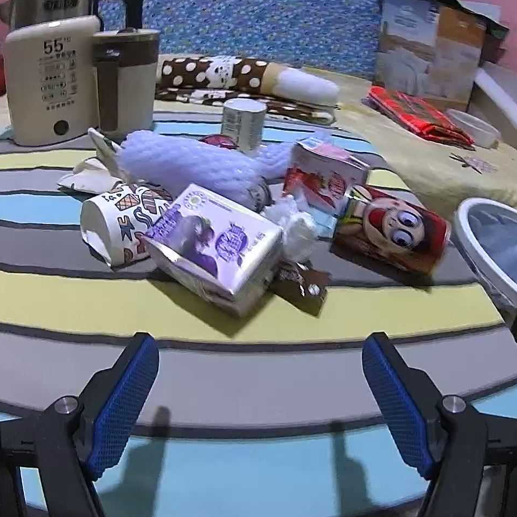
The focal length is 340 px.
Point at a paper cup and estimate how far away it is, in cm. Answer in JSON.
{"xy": [115, 221], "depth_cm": 20.1}
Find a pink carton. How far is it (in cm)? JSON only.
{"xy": [324, 179], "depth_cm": 29.5}
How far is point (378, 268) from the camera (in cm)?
25.4
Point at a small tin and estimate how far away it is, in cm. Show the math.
Location: (244, 122)
Edge pixels: (221, 122), (263, 129)
Span in pixels = sqrt((263 - 221)^2 + (129 - 122)^2) = 43 px
Real span: about 4.6 cm
Depth = focal length * real span / span in pixels = 340 * 4.6 / 43 = 36.4 cm
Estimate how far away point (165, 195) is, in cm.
23.0
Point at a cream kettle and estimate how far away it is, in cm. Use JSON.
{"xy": [55, 84], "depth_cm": 31.1}
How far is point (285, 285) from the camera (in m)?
0.213
